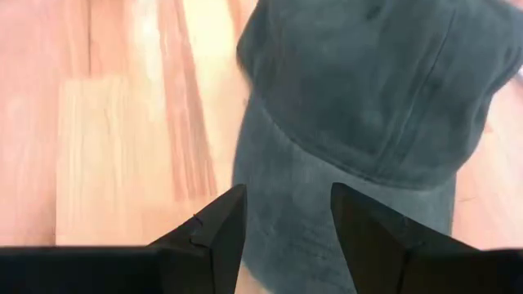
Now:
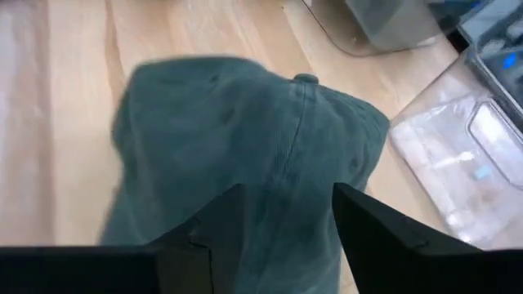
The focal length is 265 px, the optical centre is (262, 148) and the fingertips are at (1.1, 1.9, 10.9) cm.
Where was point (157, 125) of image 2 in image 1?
[302, 27]
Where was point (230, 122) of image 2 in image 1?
[377, 17]
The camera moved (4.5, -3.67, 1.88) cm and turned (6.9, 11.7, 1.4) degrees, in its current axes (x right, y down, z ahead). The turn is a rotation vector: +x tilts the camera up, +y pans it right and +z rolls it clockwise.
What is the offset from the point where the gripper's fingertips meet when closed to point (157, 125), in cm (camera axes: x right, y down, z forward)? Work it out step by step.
Match in image 1: (302, 27)
Lens distortion: small
Corrected for the turn = (302, 27) rotated by (-6.9, -11.7, -1.4) degrees = (245, 64)
Disparity in x = 245 - 157 = 88 px
Pixels from centre = 245 - 262 = -17 px
Depth = (focal length · move right - pixels from centre · move ahead) / disparity = (265 · 4.5 - (-17) · 1.88) / 88 = (1192.5 - (-31.96)) / 88 = 1224.46 / 88 = 13.9 cm
Right of the camera = (x - centre x) · depth / focal length = (157 - 262) · 13.9 / 265 = -5.5 cm
Down from the camera = (y - centre y) · depth / focal length = (125 - 148) · 13.9 / 265 = -1.2 cm
From the fingertips = (right, down, depth) - fingertips = (-5.5, -1.2, 13.9) - (1.1, 1.9, 10.9) = (-6.6, -3.1, 3.0) cm
Between the fingers? no
